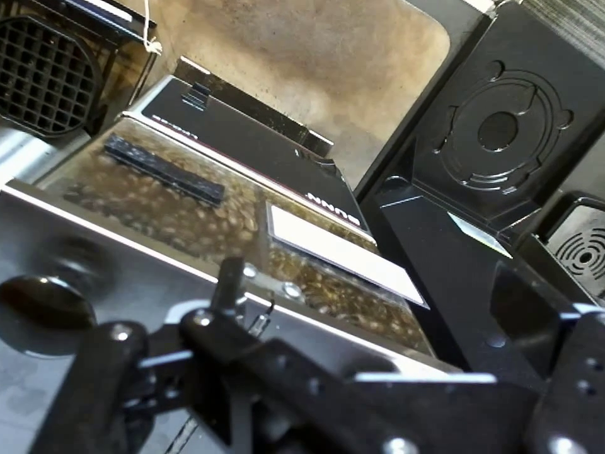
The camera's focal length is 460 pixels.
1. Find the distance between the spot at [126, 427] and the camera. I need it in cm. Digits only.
8.5
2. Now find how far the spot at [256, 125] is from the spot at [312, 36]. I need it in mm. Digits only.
167
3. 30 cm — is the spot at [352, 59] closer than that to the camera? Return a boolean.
false
